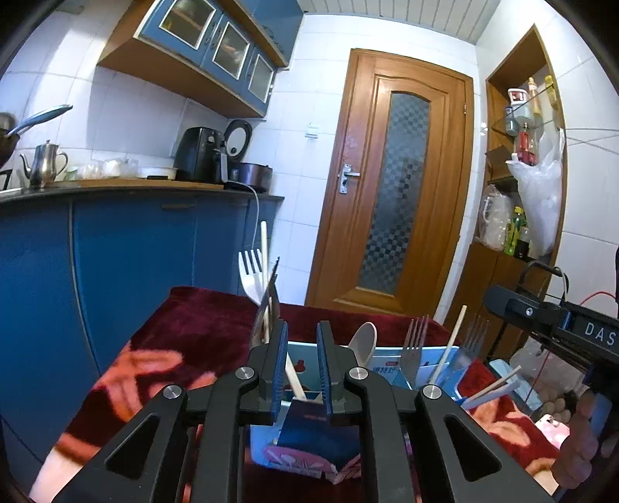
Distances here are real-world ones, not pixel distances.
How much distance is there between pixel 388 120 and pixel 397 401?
152.7cm

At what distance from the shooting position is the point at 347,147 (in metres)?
1.287

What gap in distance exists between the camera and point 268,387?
73 millimetres

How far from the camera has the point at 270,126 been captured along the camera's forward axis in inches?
54.37

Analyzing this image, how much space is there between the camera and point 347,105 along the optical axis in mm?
1221

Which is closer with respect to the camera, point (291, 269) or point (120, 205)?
point (120, 205)

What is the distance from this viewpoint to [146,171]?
73.6 cm

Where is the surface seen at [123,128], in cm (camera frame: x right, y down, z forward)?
(-81.5, -61.6, 71.1)

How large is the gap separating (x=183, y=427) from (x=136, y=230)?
0.642 meters

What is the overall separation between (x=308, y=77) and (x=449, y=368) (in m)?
1.715

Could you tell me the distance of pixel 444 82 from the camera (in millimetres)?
1012

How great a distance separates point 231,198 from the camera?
95.0cm

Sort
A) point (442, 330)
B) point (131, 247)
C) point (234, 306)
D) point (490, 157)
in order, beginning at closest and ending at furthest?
point (234, 306) < point (442, 330) < point (131, 247) < point (490, 157)

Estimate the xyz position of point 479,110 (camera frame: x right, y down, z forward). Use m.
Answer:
(1.143, -1.013, 0.996)

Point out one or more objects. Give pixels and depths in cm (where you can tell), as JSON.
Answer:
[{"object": "plush maroon cloth", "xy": [202, 322], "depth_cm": 34.3}, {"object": "slim wooden chopstick", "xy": [296, 381]}]

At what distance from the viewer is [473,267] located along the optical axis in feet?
3.398

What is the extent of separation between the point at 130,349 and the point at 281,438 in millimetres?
235

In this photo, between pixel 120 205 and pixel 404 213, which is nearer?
pixel 120 205
